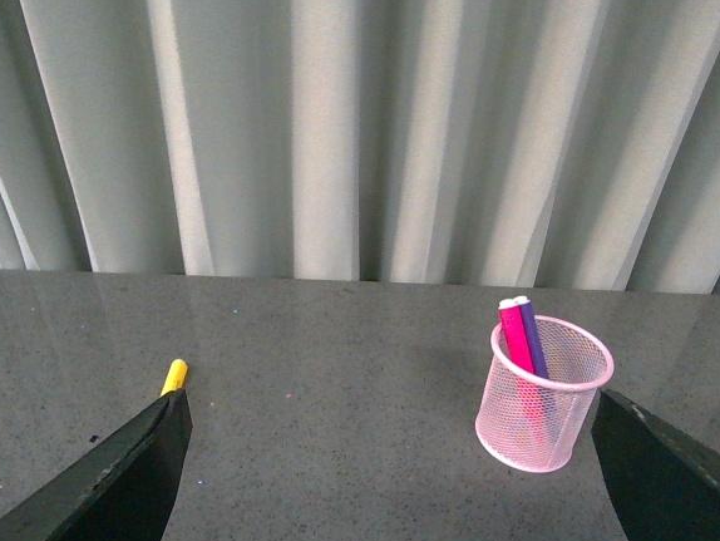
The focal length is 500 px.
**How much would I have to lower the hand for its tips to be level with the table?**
The tips are 248 mm up.

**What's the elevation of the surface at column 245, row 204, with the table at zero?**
It's 101 mm up.

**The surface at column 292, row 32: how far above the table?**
Its height is 296 mm.

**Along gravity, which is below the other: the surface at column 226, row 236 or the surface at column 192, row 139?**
The surface at column 226, row 236 is lower.

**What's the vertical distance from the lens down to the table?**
It's 317 mm up.

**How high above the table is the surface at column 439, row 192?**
Its height is 130 mm.

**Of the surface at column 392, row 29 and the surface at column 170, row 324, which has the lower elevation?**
It's the surface at column 170, row 324.

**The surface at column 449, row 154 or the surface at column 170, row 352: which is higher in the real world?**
The surface at column 449, row 154 is higher.

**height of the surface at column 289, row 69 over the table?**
Its height is 258 mm.

